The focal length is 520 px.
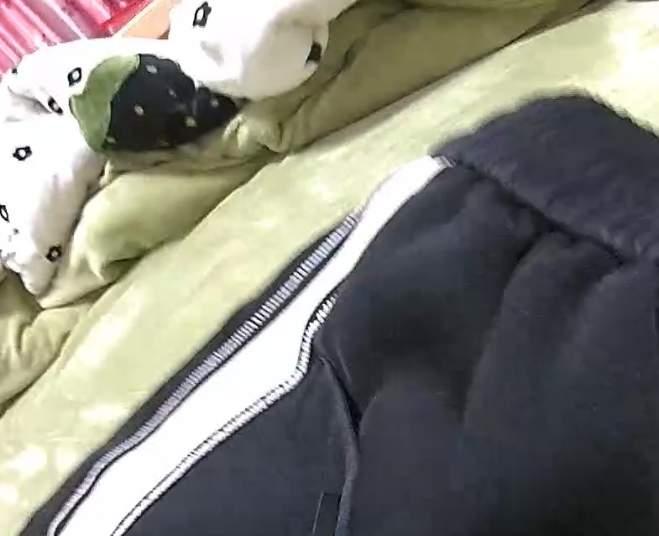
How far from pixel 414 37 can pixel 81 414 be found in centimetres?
43.4

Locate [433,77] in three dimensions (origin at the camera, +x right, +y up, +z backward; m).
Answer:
(0.087, 0.171, -0.432)

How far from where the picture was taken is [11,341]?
575 mm

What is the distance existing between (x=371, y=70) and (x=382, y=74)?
1.0 cm

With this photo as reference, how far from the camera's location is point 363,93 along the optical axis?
17.81 inches

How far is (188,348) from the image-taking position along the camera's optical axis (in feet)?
1.09

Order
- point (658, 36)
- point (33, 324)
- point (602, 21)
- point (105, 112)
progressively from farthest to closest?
point (33, 324) > point (105, 112) > point (602, 21) > point (658, 36)

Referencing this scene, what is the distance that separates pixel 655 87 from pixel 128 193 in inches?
19.45

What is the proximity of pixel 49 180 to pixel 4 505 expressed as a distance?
35.0 cm

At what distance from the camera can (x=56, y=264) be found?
569mm

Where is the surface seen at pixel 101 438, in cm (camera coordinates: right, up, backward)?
(-16.5, -11.3, -33.1)

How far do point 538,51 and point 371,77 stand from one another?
149 millimetres

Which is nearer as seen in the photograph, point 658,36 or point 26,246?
point 658,36

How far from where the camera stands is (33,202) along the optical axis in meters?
0.52

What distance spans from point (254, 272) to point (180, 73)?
0.880ft

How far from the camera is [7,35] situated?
175.0cm

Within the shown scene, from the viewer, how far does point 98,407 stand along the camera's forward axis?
0.38 meters

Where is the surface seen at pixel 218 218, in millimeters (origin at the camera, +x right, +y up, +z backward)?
(-107, 51, -496)

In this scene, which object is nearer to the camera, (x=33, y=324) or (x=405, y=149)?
(x=405, y=149)

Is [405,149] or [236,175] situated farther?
[236,175]

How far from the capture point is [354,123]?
461mm

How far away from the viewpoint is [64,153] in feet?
1.77

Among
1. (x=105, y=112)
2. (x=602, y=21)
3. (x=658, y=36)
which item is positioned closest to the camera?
(x=658, y=36)
